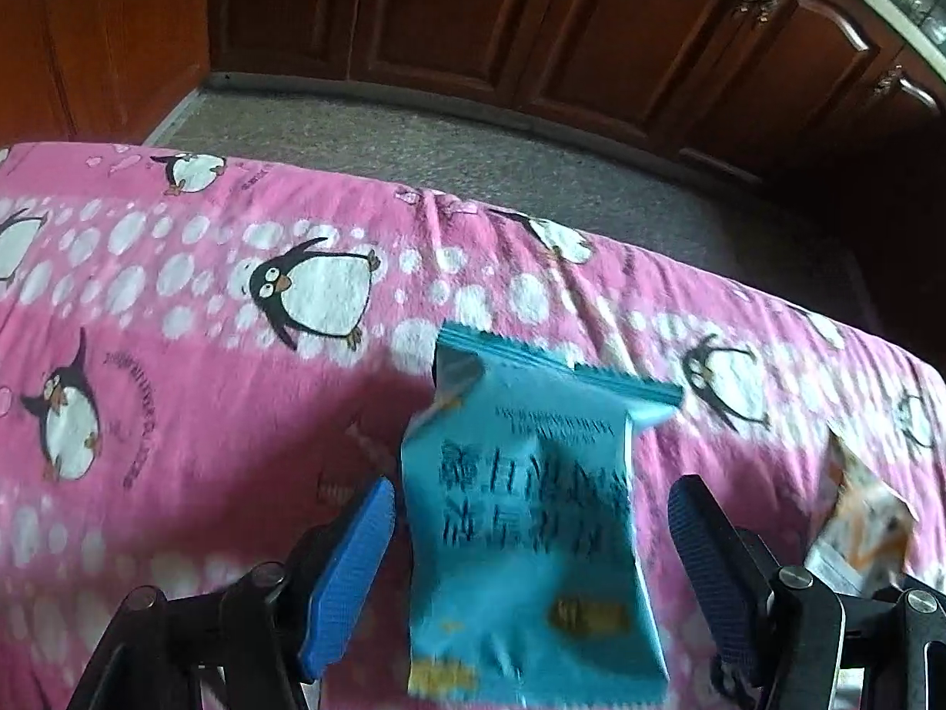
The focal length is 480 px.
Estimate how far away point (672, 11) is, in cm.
77.5
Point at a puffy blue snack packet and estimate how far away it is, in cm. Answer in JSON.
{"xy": [530, 602], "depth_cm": 11.7}
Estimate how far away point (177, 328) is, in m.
0.145
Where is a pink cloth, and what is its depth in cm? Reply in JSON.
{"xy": [184, 446], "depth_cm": 13.0}
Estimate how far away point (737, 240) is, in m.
1.208
